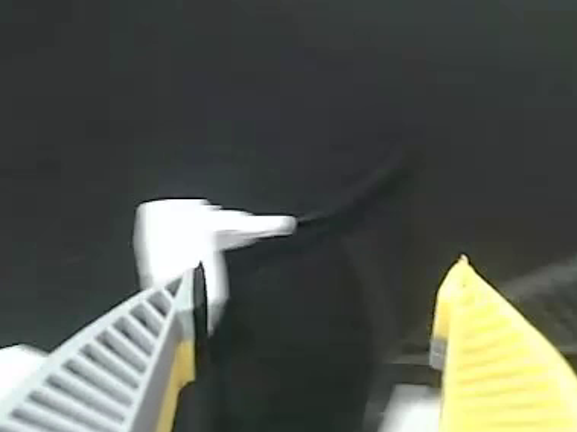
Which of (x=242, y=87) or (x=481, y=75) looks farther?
(x=481, y=75)

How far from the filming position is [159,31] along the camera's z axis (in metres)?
0.383

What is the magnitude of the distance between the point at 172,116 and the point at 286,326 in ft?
0.409

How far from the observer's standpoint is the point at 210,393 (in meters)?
0.265

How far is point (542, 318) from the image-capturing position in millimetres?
151

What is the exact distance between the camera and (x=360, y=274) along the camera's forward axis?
31.2cm

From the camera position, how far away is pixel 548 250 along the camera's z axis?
34.5 centimetres

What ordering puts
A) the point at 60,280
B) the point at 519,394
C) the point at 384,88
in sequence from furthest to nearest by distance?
the point at 384,88, the point at 60,280, the point at 519,394

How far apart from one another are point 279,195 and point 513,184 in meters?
0.126

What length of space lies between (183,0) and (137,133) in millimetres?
114

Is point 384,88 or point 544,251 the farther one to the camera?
point 384,88

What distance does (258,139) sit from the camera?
0.348 m

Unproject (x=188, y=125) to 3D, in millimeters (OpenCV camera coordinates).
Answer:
(-51, -45, 343)

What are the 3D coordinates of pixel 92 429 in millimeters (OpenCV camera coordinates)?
(-25, 27, 90)

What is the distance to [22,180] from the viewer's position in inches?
11.92

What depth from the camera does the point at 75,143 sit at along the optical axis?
32.1 centimetres

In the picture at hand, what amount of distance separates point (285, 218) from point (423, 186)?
0.256ft

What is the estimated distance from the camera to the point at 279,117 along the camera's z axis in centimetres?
36.1

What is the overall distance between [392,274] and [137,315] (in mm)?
215

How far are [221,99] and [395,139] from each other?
0.094 meters

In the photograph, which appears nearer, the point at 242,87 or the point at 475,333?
the point at 475,333

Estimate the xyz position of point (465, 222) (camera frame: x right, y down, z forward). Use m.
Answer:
(0.085, 0.003, 0.344)

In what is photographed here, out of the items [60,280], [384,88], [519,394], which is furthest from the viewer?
[384,88]
